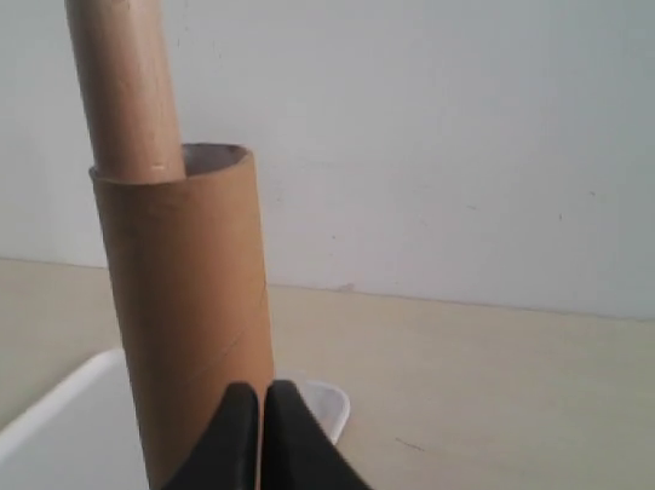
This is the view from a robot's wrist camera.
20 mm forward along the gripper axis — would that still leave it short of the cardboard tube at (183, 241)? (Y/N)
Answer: Y
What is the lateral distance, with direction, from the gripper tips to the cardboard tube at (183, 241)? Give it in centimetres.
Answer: From here, 2.2 cm to the left.
